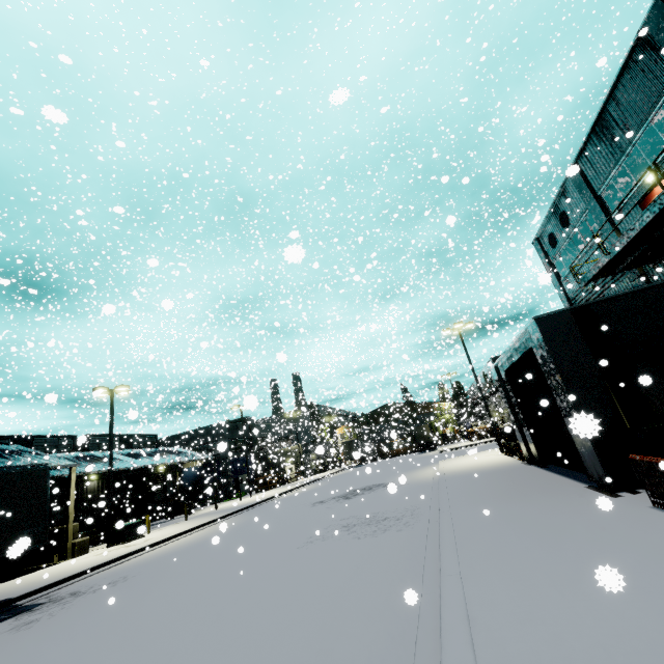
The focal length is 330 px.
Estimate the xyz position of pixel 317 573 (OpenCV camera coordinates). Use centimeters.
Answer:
(-35, 598, 823)

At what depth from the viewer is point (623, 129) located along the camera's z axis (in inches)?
599

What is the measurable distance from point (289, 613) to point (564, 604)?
472cm

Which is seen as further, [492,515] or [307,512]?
[307,512]

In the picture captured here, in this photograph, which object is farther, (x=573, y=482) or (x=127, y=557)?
(x=127, y=557)

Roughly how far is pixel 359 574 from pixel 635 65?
21178mm

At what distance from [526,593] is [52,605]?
47.3 ft

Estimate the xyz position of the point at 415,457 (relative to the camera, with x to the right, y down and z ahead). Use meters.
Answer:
(11.66, 17.45, 46.34)

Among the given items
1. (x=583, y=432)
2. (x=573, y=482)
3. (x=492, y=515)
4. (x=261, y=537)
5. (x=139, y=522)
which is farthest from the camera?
(x=139, y=522)

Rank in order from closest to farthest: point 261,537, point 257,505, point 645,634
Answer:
point 645,634, point 261,537, point 257,505

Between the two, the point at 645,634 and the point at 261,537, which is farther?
the point at 261,537

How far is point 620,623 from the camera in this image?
3617 mm

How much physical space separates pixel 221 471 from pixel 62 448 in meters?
18.2

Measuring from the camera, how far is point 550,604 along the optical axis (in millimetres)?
4250

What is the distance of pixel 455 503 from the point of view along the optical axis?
36.5ft

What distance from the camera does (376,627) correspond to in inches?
204

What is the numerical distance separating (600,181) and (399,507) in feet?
64.2

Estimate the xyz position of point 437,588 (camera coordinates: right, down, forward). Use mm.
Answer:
(1849, 4508, 5828)

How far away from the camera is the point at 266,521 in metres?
18.5

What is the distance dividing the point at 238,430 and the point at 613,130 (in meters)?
51.2

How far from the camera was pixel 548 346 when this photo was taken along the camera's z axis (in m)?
9.71

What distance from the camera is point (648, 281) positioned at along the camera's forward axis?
16.3m

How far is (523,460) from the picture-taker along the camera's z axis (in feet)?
56.7
